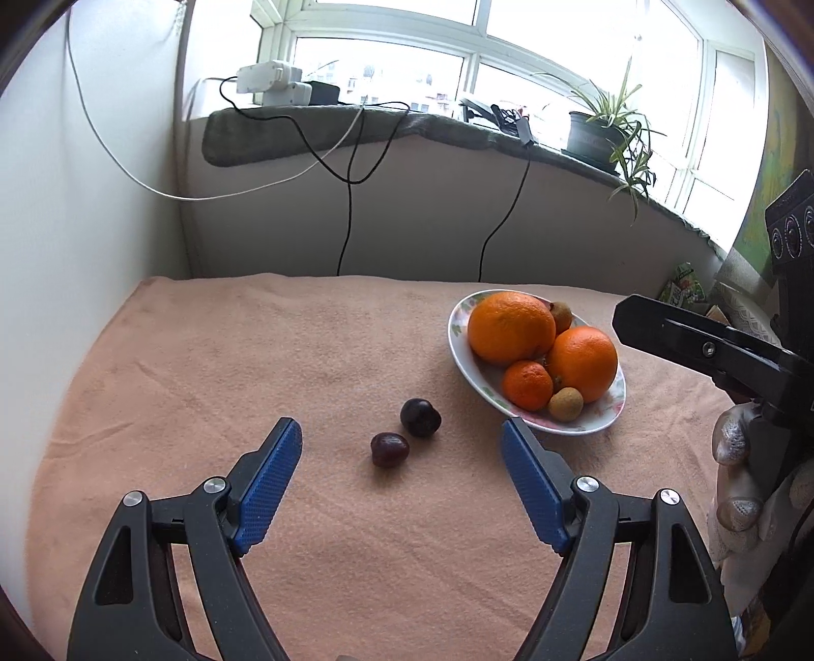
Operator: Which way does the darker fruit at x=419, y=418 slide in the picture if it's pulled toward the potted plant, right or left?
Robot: right
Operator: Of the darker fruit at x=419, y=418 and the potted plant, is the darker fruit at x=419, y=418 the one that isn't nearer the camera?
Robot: no
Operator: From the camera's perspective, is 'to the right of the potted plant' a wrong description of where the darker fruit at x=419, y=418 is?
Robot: yes
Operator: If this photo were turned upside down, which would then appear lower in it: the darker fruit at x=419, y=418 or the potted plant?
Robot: the potted plant
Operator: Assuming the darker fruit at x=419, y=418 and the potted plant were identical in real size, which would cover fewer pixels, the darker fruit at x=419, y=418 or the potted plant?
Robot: the potted plant
